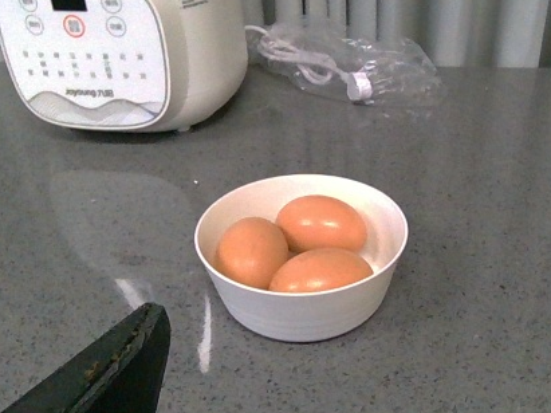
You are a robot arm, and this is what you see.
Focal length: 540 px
how far is it the surface at column 322, row 388 to the surface at column 58, row 223
(Unit: cm) Roughly is fine.
25 centimetres

how far is it the surface at column 276, row 239 to the surface at column 111, row 199
(Unit: cm) Roughly is fine.
19 centimetres

how far is it the surface at column 453, row 318 to the surface at column 362, row 252
(Unit: cm) Roughly is fine.
7 centimetres

Which is further into the scene, the surface at column 453, row 318 or the surface at column 111, row 199?
The surface at column 111, row 199

Depth estimate for the surface at column 398, row 26, please. (Unit: cm) Roughly is fine.
68 centimetres

